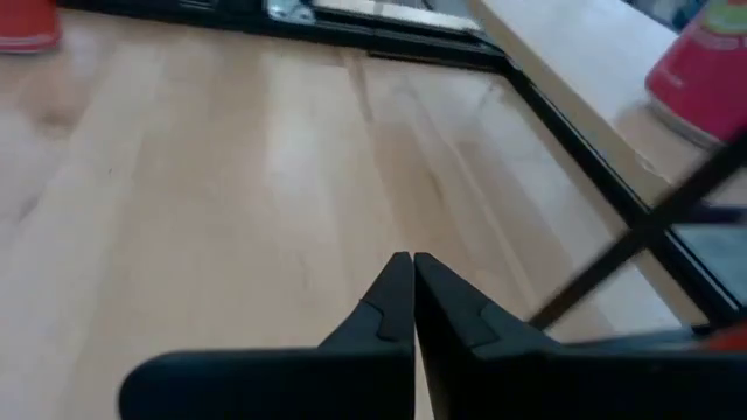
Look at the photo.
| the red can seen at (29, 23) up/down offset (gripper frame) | 3.5 inches up. |
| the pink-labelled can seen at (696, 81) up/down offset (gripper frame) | 2.0 inches up. |
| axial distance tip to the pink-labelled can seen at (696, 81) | 2.7 inches. |
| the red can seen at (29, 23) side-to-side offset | 11.6 inches left. |
